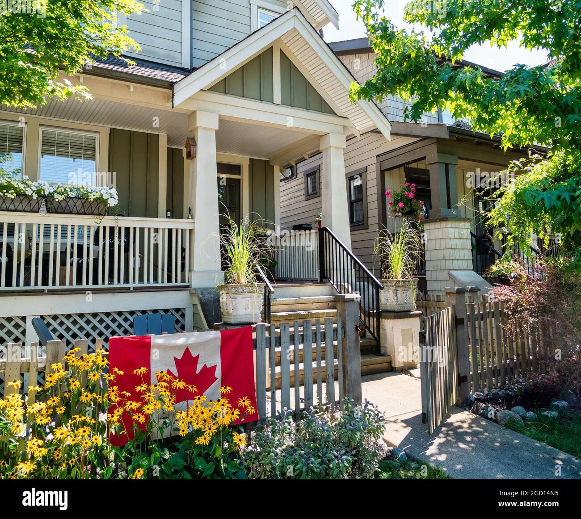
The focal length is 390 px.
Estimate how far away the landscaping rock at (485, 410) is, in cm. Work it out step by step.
Edge pixels: (472, 406), (495, 415)
True size ≈ 29.5 cm
Size in pixels = √((495 - 472)² + (415 - 406)²) = 25 px
Depth = focal length × true size / size in pixels = 390 × 29.5 / 25 = 460.2 cm
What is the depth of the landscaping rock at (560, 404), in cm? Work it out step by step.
Edge pixels: (550, 404), (569, 407)
True size ≈ 23.5 cm
Size in pixels = √((569 - 550)² + (407 - 404)²) = 19 px
Depth = focal length × true size / size in pixels = 390 × 23.5 / 19 = 482.4 cm
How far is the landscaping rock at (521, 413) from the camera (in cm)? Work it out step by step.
Edge pixels: (511, 408), (534, 418)
True size ≈ 29.1 cm
Size in pixels = √((534 - 511)² + (418 - 408)²) = 25 px
Depth = focal length × true size / size in pixels = 390 × 29.1 / 25 = 454.0 cm
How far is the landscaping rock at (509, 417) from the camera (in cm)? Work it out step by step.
Edge pixels: (495, 418), (523, 421)
True size ≈ 31.2 cm
Size in pixels = √((523 - 495)² + (421 - 418)²) = 28 px
Depth = focal length × true size / size in pixels = 390 × 31.2 / 28 = 434.6 cm
